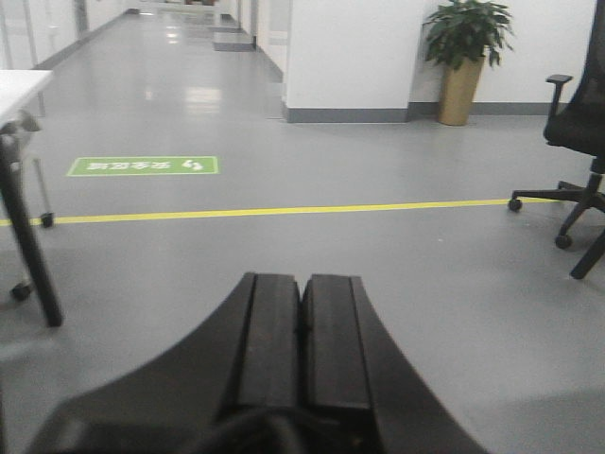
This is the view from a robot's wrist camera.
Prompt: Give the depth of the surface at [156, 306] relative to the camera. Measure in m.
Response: Around 1.468 metres

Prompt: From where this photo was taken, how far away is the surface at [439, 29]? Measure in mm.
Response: Around 3280 millimetres

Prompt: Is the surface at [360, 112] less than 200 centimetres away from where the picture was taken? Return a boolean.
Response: False

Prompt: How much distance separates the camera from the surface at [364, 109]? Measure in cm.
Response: Around 338.8 centimetres

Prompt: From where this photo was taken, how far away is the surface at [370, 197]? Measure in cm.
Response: Around 230.1 centimetres

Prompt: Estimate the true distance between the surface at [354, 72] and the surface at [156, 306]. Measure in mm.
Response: Around 2342 millimetres

